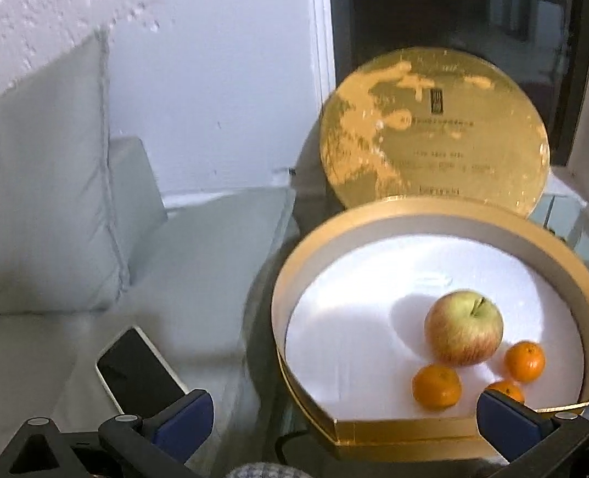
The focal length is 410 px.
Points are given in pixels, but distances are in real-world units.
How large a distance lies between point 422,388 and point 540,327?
0.588 ft

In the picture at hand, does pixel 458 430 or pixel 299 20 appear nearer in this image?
pixel 458 430

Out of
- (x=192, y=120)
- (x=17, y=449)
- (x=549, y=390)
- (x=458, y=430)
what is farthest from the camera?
(x=192, y=120)

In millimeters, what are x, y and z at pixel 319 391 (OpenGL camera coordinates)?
(23, -151, -386)

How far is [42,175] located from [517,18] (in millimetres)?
870

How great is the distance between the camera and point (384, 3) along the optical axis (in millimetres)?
646

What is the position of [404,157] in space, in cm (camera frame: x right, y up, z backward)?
(15.8, 12.4, -57.9)

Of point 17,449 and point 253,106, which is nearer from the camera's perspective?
point 17,449

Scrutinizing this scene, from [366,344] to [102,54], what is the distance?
1.969 ft

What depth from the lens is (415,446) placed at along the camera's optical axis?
30.4 centimetres

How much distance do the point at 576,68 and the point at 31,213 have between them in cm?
102.3

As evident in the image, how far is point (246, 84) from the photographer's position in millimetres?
656

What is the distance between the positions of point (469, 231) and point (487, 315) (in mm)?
191

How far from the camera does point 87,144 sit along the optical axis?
1.897 ft

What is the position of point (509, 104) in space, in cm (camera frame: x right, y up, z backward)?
(33.1, 22.6, -56.0)

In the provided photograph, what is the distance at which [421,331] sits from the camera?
0.424 meters

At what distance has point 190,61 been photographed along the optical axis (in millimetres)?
638

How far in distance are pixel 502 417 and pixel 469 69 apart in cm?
62.9

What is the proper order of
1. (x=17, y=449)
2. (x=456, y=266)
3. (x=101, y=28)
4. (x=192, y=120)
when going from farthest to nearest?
(x=192, y=120), (x=101, y=28), (x=456, y=266), (x=17, y=449)

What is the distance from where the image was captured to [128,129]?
0.731m

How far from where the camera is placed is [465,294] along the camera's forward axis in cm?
37.7

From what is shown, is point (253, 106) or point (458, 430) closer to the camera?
point (458, 430)

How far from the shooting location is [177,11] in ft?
1.911
